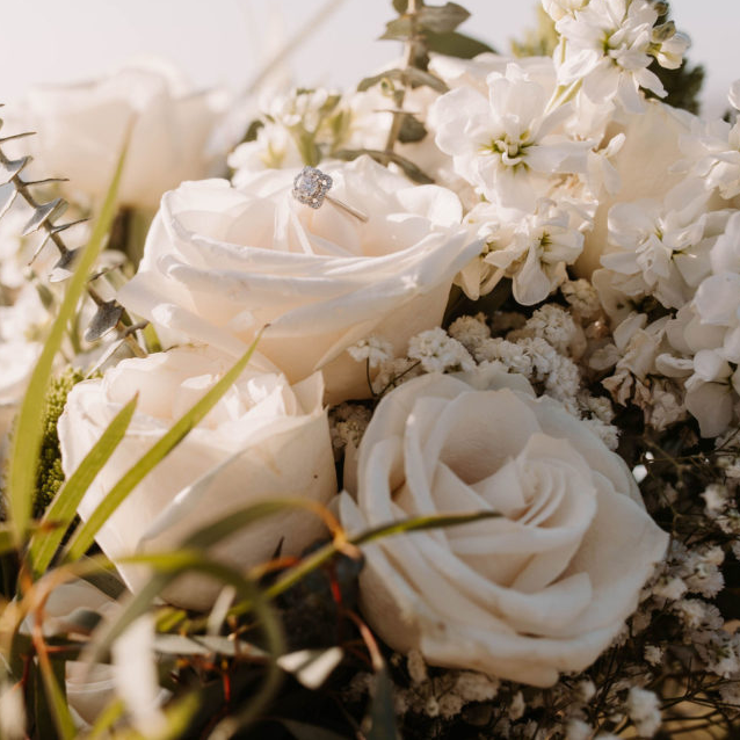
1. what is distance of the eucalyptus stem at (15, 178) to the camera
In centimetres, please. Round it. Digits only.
27
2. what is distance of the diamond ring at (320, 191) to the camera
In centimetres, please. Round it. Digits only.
25
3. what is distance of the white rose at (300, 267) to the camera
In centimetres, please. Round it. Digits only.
22
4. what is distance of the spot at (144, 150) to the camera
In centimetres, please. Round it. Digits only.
40
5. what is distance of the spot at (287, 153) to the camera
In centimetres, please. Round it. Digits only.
33
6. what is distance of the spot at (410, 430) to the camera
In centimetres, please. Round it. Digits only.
21
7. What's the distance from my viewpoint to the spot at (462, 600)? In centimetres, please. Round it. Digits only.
19
